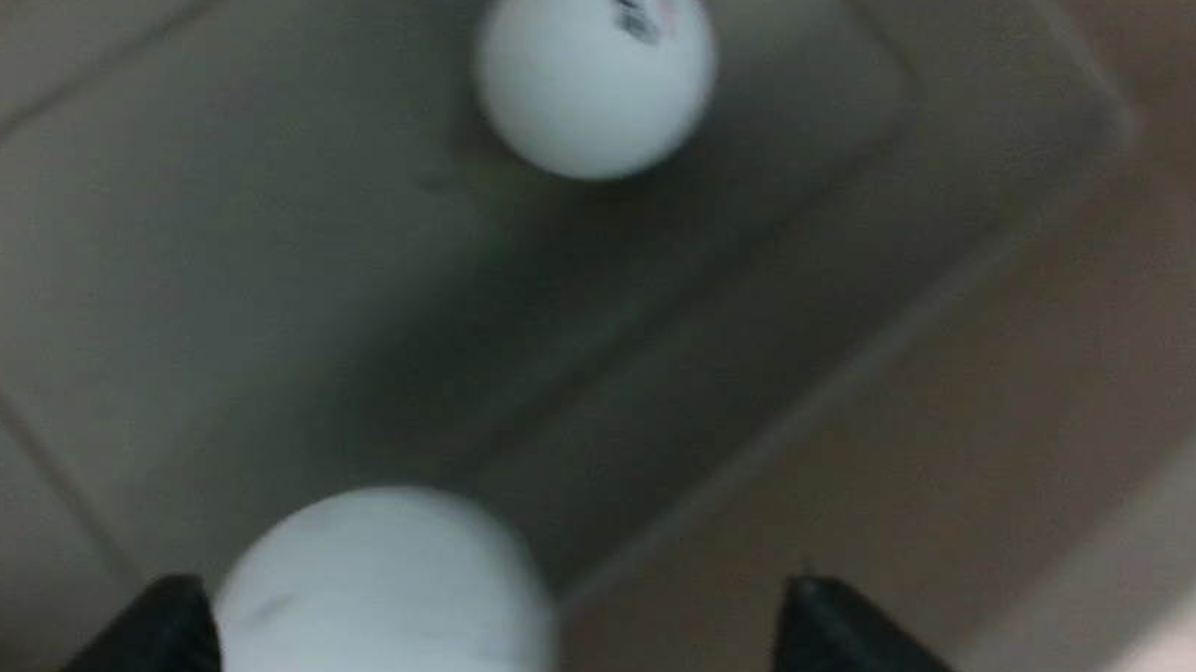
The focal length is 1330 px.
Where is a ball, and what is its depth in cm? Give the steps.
Location: (594, 52)
Edge pixels: (474, 62), (715, 62)
Apparent span = 715 − 474 = 241 px
True span ≈ 4.2 cm
Depth = focal length × true span ÷ apparent span = 1330 × 4.2 ÷ 241 = 23.2 cm
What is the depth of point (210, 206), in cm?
24.5
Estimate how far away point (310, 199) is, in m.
0.249
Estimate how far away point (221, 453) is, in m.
0.236
